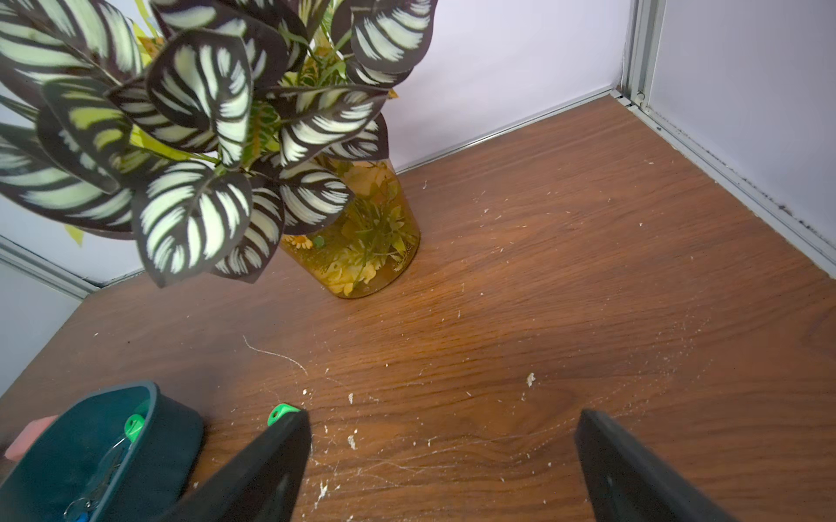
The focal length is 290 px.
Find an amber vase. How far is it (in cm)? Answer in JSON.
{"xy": [358, 254], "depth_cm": 32.2}
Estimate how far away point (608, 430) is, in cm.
8.2
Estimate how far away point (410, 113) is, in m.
0.466
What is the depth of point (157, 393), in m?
0.289
